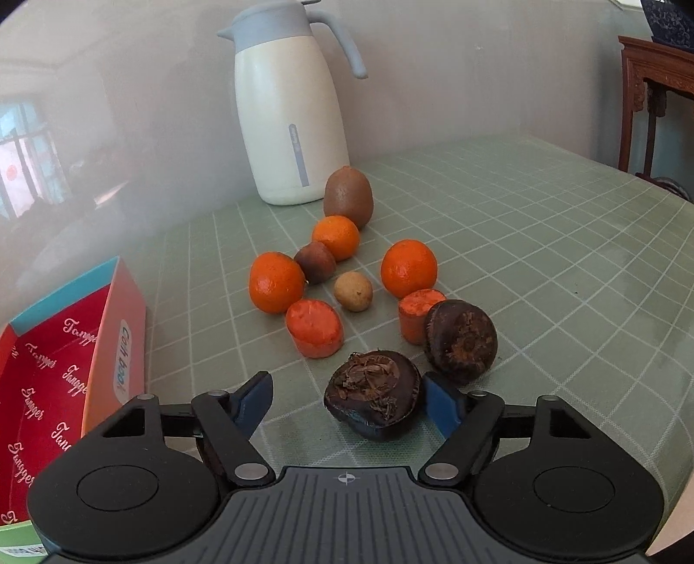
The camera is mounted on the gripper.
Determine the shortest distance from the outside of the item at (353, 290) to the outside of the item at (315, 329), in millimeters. 17
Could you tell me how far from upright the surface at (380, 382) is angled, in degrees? 71
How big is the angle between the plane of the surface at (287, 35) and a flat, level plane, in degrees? 77
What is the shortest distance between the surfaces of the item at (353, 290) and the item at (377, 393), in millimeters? 59
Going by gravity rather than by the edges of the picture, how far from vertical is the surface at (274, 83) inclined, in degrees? 10
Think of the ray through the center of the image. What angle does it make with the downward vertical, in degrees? 54
